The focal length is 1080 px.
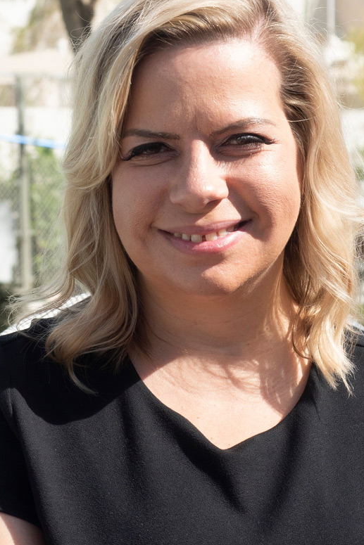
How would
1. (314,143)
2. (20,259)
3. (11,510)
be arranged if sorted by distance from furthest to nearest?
(20,259), (314,143), (11,510)

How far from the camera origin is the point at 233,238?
1466 mm

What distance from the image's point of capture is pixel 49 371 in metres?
1.45

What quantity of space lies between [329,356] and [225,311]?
0.16 meters

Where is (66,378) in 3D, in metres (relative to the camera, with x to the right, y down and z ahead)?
(-0.16, 0.14, 1.45)

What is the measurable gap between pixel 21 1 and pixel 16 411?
17.0 meters

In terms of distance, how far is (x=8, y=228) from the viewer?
8.43 metres

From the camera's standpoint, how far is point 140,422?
1.41m

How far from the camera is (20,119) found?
786 centimetres

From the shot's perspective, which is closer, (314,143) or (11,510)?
(11,510)

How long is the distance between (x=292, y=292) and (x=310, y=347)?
5.4 inches

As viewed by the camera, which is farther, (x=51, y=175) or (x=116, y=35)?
(x=51, y=175)

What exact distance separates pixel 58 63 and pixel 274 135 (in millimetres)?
9354

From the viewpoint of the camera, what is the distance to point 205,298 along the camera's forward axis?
150 cm

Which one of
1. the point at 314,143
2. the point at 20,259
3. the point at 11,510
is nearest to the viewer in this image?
the point at 11,510

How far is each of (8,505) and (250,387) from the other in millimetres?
406

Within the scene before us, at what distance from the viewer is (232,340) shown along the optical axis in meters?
1.58

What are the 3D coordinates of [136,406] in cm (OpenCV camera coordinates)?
(-6, 18, 143)

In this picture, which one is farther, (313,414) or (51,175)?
(51,175)

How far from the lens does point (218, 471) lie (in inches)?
54.2

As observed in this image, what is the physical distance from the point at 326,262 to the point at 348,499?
414 millimetres

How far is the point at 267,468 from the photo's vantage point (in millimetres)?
1397

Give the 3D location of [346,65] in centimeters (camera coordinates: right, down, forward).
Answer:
(225, -283, 1468)
